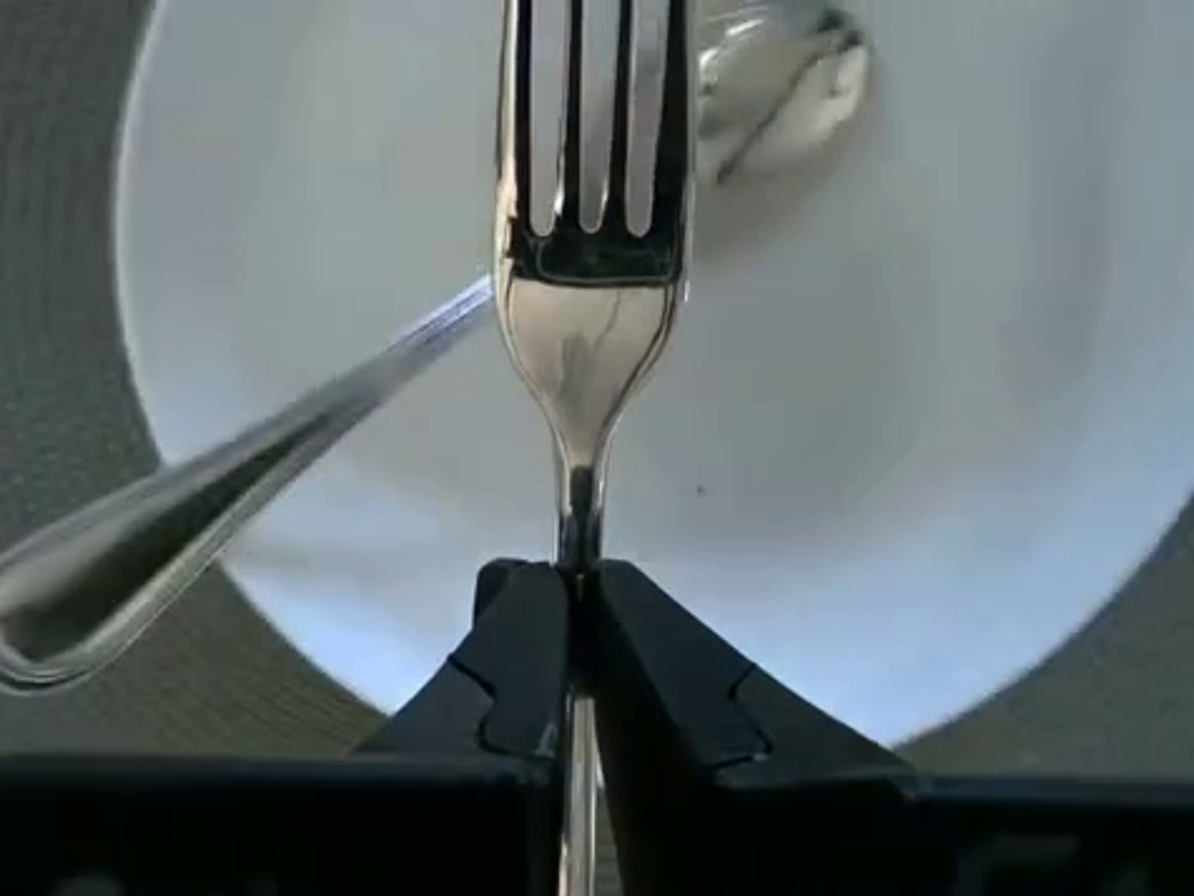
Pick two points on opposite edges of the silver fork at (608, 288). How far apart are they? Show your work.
True span ≈ 2.4 cm
Edge pixels: (496, 285), (686, 291)
Span in the image = √((686 − 496)² + (291 − 285)²) = 190 px
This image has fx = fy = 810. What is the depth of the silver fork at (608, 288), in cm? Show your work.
Depth = focal length × true span / span in the image = 810 × 2.4 / 190 = 10.2 cm
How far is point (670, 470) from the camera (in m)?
0.184
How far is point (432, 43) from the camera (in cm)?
16.8
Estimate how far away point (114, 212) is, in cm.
18.1
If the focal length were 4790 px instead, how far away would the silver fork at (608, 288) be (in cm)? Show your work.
Depth = focal length × true span / span in the image = 4790 × 2.4 / 190 = 60.5 cm
